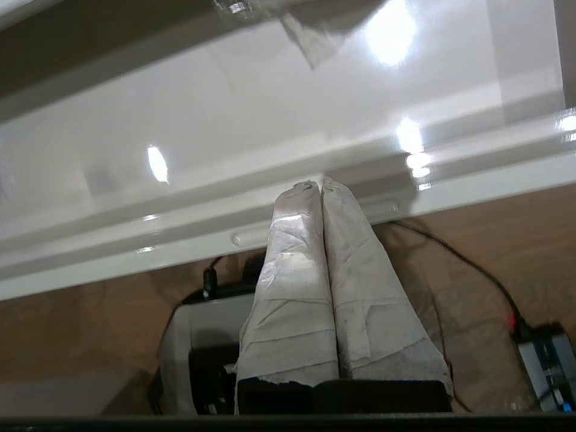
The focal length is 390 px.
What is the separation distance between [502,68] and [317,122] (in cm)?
19.4

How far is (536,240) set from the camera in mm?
787

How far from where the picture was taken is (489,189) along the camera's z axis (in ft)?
0.750

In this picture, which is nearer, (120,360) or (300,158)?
(300,158)

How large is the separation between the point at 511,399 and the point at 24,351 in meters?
1.404

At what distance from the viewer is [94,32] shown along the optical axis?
458 millimetres

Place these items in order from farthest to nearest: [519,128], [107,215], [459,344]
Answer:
1. [459,344]
2. [107,215]
3. [519,128]

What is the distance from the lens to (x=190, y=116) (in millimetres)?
468

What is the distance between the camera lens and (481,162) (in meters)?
0.238

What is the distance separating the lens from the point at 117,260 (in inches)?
11.64

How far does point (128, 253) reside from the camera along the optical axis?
293mm

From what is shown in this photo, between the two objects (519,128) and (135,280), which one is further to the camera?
(135,280)

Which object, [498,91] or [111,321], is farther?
[111,321]

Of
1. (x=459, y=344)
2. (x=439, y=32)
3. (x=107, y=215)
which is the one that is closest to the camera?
(x=439, y=32)

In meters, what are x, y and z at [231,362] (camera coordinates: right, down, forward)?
(-0.110, 0.286, 0.746)

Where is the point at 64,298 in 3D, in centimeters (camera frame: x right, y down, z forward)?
(-65.6, 24.2, 111.9)

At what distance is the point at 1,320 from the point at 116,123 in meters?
1.078

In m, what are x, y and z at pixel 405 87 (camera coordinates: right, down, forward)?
(0.125, -0.136, 0.408)

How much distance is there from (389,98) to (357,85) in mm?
37

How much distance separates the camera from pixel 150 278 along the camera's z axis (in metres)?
1.034

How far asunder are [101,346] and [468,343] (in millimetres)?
1010

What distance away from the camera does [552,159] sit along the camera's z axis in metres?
0.215

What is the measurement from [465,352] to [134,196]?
0.801 m
